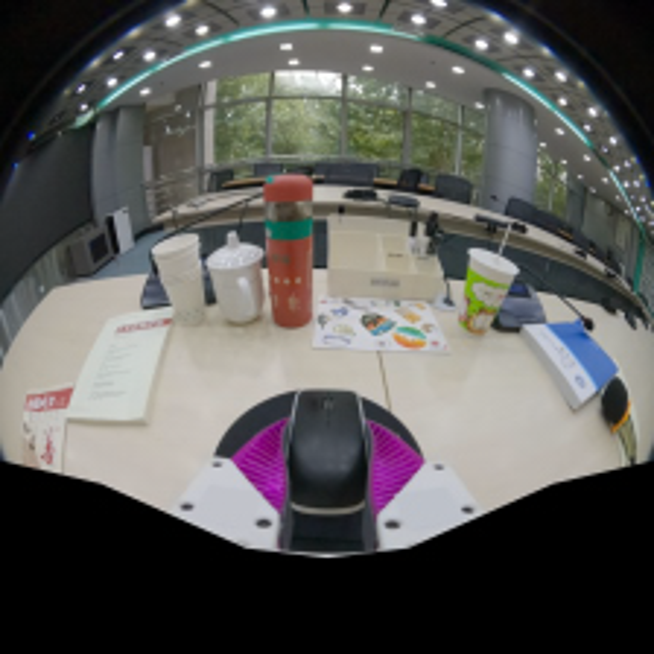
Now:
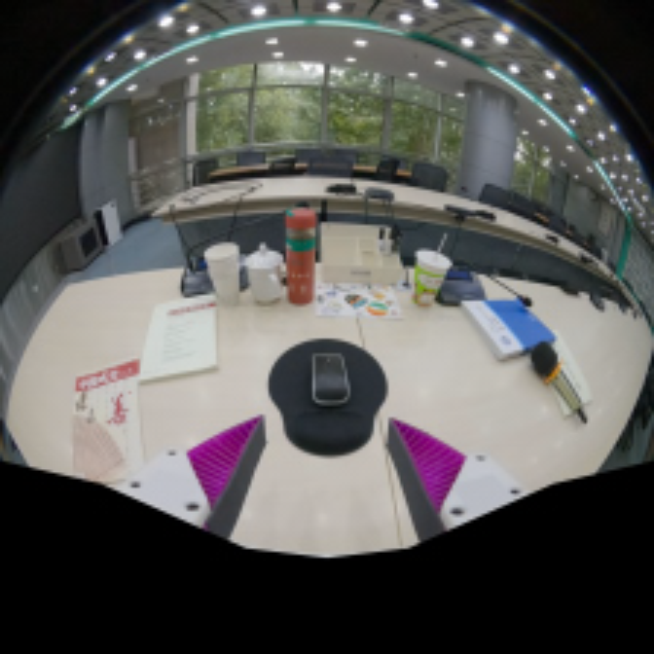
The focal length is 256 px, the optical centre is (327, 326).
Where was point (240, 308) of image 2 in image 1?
[203, 329]
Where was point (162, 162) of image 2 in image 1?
[178, 171]
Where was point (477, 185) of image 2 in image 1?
[502, 198]
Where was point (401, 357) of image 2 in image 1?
[451, 423]
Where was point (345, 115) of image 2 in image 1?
[366, 132]
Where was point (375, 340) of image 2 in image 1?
[407, 391]
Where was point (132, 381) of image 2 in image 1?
[62, 415]
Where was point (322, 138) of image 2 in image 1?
[342, 153]
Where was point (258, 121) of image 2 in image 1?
[278, 136]
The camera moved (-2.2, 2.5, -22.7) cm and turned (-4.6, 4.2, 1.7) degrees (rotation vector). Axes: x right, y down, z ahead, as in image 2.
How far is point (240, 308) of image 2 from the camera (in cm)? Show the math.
Match in image 1: (203, 329)
Lens distortion: too large to triangulate
Depth ≈ 60.0 cm
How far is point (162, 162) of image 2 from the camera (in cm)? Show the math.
Match in image 1: (178, 171)
Lens distortion: too large to triangulate
Depth ≈ 336.3 cm
